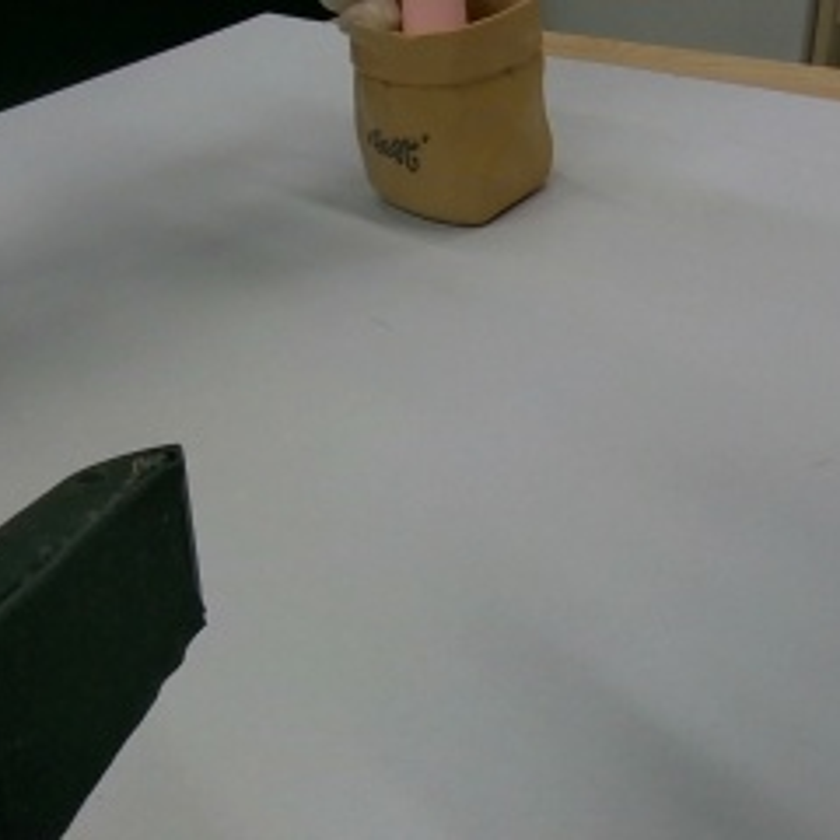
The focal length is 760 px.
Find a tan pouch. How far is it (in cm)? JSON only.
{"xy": [449, 89], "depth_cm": 27.9}
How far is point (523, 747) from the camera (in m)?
0.153
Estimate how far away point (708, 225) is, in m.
0.293
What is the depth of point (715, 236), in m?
0.287
